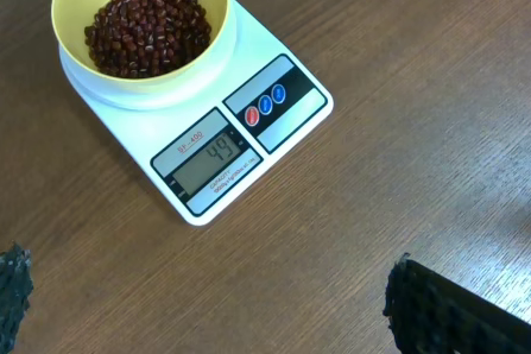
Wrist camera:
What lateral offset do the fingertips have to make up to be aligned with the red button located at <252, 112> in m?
Right: 0.030m
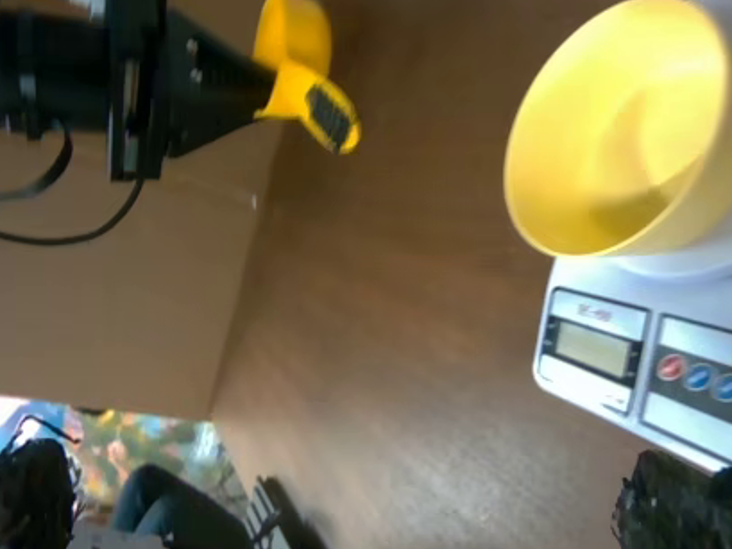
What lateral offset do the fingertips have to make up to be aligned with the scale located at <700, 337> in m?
Right: 0.155m
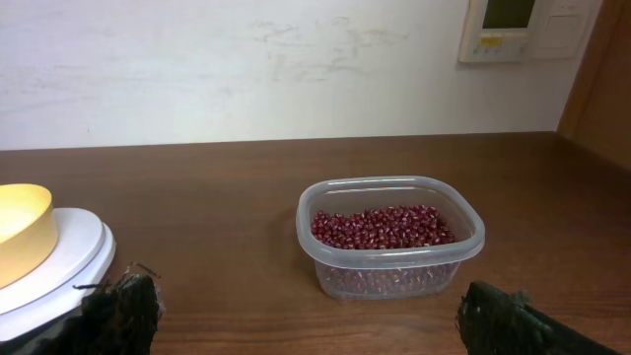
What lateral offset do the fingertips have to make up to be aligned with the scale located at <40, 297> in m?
Left: 0.231m
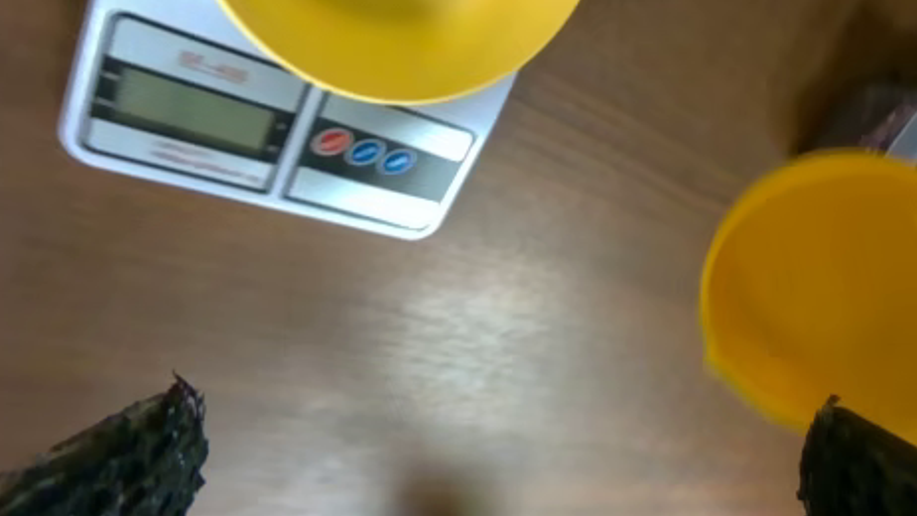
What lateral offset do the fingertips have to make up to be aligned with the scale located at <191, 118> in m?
Left: 0.118m
